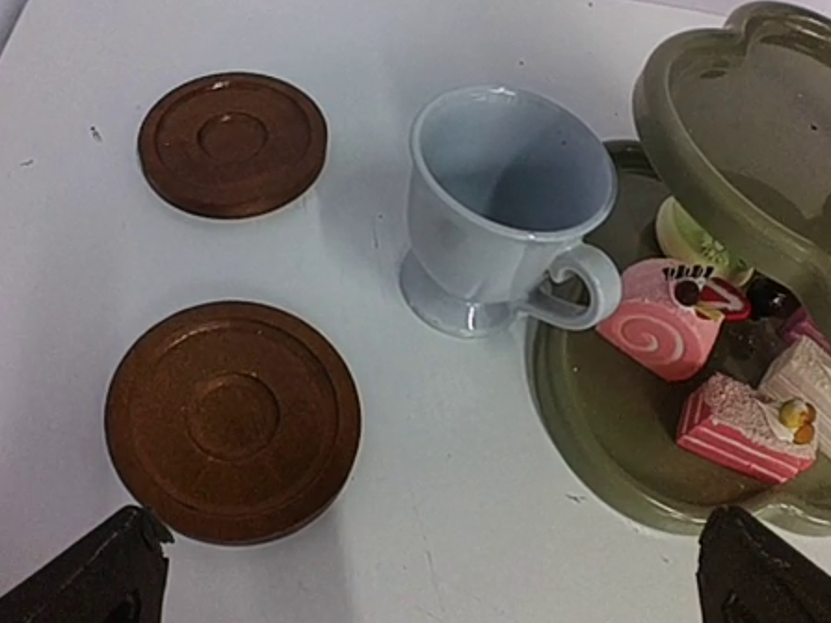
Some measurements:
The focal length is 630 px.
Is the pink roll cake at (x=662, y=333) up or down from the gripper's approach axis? down
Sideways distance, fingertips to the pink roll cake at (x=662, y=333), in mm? right by 109
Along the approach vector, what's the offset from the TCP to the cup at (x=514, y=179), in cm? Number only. 22.1
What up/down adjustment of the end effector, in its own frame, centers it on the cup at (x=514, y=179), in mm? down by 22
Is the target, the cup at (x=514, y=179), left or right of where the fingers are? right
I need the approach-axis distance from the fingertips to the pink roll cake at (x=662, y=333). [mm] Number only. 177
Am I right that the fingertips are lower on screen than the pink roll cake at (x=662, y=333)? yes
